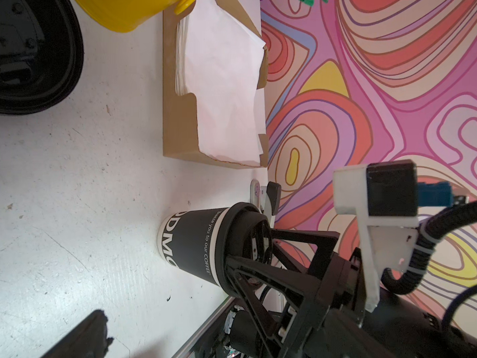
Input: How far is the black paper cup at <195, 242> beyond where the jaws currently end, along the gripper axis? Use a full sentence.
Output: Projected onto the approach axis, the distance from the fingertips to the black paper cup at <195, 242> comes to 0.126m.
Input: Quick one: is the black paper cup at <195, 242> leftward of the tool tip?
Output: Yep.
